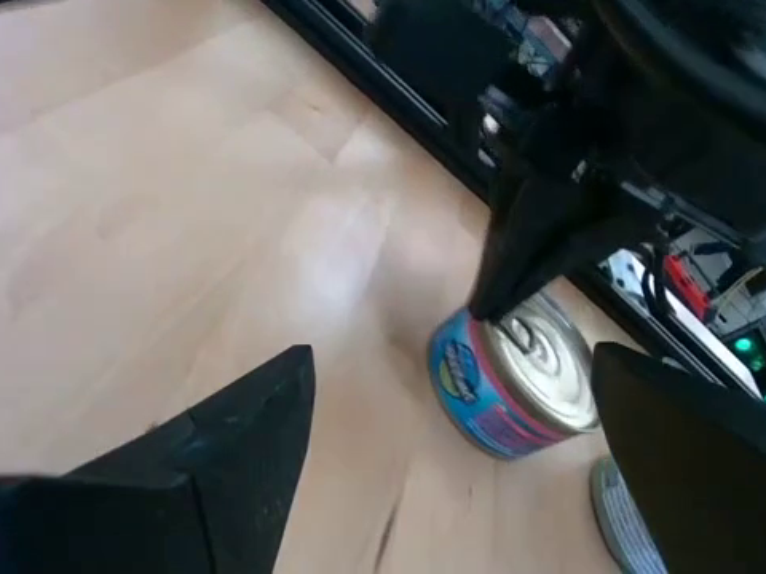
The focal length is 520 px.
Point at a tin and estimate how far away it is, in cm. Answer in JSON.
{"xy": [508, 367], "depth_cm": 22.2}
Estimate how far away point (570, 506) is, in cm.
26.6
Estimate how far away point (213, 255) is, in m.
0.206
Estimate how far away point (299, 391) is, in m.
0.094
